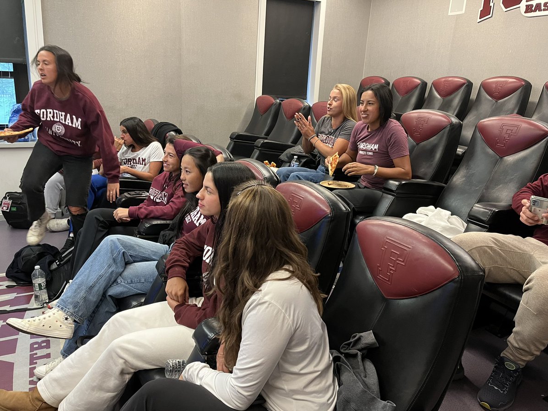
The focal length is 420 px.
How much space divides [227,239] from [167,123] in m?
3.03

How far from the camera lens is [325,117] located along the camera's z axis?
334 cm

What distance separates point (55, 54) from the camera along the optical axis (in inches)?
92.9

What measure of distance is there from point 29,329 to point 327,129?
2370 mm

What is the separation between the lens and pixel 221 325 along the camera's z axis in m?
1.10

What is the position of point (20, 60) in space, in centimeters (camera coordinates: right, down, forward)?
(-238, -136, 393)

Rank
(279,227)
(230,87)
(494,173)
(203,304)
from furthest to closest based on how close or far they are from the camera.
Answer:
1. (230,87)
2. (494,173)
3. (203,304)
4. (279,227)

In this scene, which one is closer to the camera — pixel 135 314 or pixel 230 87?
pixel 135 314

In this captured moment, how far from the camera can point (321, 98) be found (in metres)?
5.51

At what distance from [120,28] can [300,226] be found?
3.74 meters

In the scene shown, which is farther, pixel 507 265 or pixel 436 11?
pixel 436 11

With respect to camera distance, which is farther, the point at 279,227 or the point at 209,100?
the point at 209,100

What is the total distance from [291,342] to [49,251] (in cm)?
219

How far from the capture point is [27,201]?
8.80 feet

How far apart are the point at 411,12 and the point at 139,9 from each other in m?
3.00

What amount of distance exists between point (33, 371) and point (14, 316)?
0.57m

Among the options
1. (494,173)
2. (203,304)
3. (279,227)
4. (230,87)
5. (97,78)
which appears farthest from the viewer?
(230,87)

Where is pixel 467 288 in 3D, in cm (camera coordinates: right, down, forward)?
(42, 18, 92)

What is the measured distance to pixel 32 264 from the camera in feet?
8.37

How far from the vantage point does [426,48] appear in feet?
15.3

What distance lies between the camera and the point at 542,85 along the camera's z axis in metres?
3.62

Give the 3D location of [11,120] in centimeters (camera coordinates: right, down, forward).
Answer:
(-240, -78, 384)

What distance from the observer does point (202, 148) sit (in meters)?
1.99
